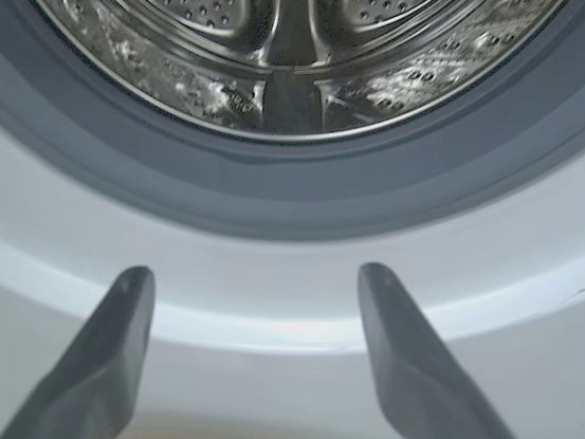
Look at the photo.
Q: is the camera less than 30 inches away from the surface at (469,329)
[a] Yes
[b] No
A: a
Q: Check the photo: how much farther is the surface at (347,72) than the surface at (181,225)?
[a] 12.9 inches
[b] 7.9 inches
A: a
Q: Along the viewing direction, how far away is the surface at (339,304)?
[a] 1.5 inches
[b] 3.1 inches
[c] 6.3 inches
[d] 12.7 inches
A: d
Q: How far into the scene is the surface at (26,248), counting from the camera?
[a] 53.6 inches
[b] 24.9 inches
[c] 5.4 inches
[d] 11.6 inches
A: d
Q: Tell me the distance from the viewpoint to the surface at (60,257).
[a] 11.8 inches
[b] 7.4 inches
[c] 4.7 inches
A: a
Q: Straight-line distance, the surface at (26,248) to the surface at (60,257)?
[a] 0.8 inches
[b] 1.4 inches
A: a
